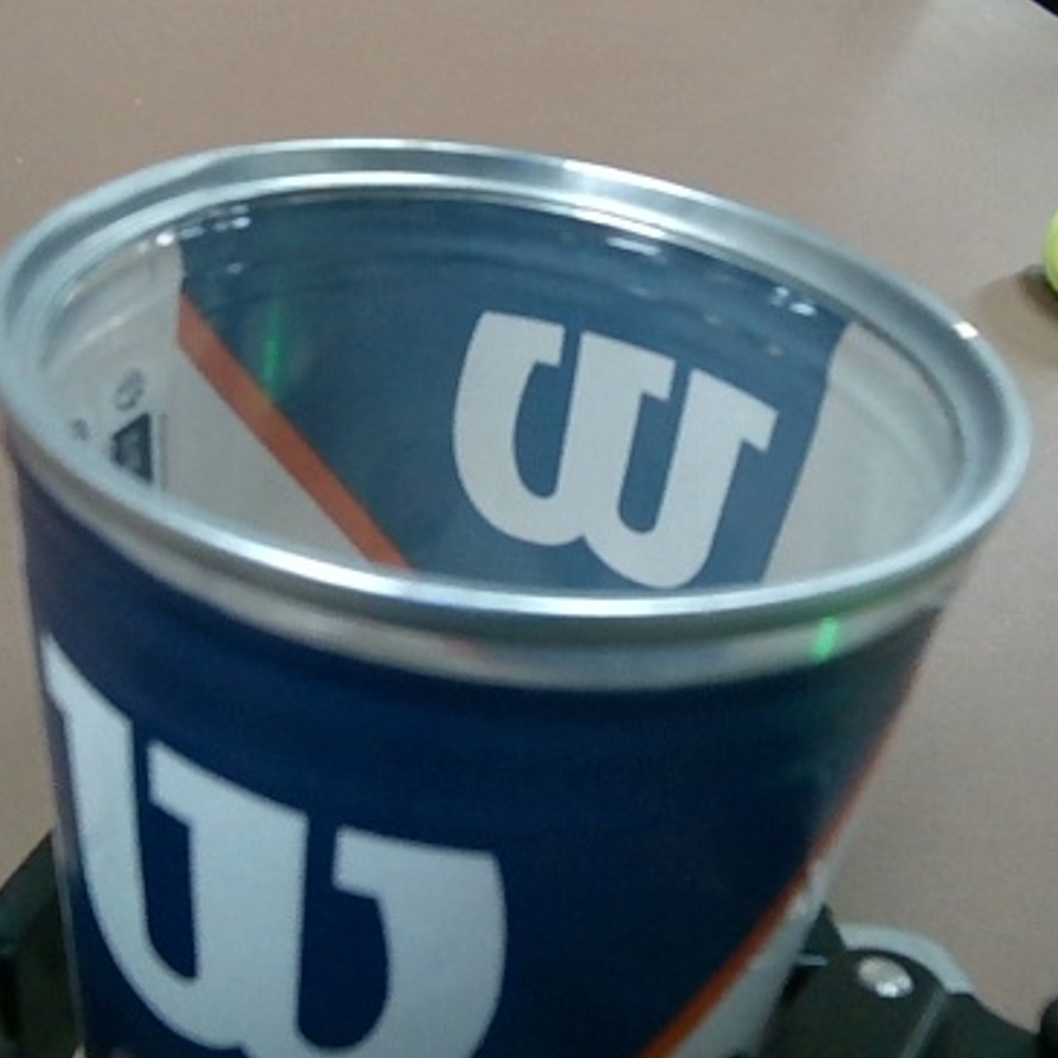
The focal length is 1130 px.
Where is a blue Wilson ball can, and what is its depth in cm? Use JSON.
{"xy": [508, 514], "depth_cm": 15.4}
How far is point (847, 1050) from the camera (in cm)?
9.7
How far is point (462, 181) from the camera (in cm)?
13.8
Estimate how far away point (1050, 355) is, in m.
0.544
